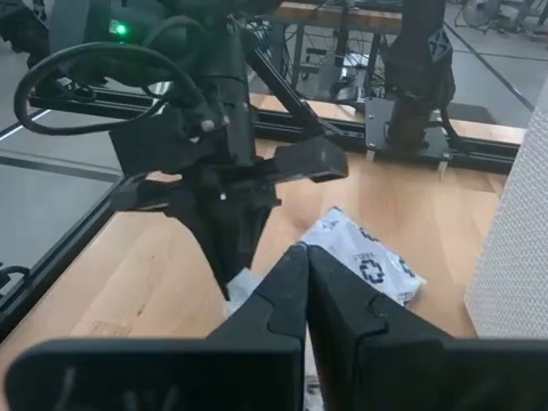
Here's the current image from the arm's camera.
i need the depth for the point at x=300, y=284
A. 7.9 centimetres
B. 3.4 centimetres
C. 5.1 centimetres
A
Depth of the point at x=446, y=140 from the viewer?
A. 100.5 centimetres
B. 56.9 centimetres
B
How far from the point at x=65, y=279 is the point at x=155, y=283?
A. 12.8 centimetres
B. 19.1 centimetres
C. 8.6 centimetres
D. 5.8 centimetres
C
